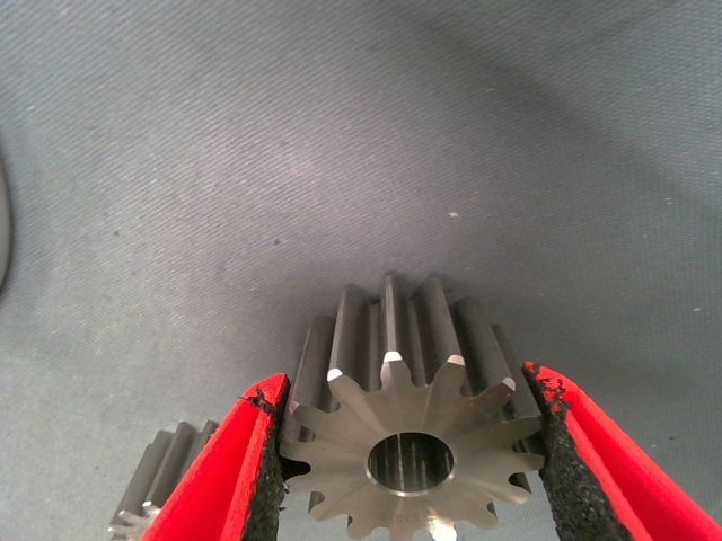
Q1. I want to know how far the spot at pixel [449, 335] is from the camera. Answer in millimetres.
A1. About 76 millimetres from the camera.

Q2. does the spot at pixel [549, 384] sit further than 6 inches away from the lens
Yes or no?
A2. No.

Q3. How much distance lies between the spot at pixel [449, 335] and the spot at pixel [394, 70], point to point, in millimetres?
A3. Just about 47 millimetres.

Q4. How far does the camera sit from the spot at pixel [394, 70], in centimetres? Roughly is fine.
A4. The depth is 7 centimetres.

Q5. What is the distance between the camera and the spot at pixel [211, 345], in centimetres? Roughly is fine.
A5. The spot at pixel [211, 345] sits about 11 centimetres away.

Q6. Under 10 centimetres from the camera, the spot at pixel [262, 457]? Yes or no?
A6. Yes.

